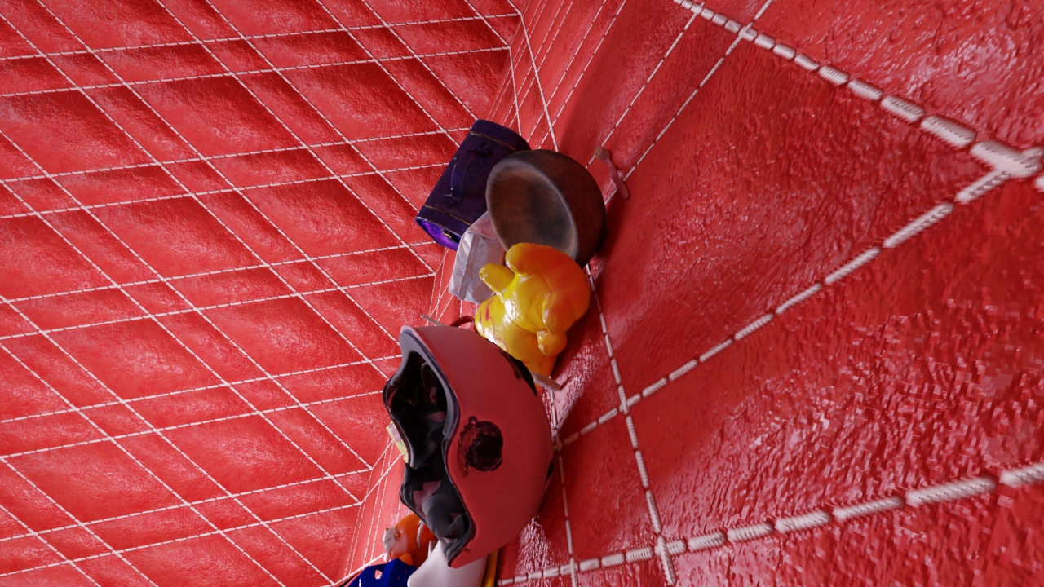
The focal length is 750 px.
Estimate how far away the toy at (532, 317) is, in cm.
88.3
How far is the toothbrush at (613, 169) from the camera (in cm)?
92.2
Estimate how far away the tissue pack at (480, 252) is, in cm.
115.7
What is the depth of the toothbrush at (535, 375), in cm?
86.4
